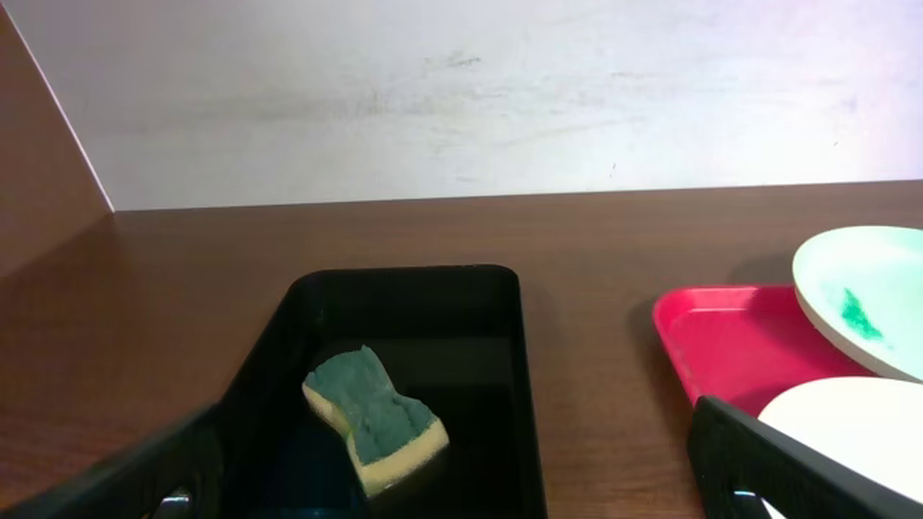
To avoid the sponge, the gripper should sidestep right.
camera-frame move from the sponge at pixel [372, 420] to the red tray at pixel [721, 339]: 25 centimeters to the right, 3 centimeters up and 8 centimeters forward
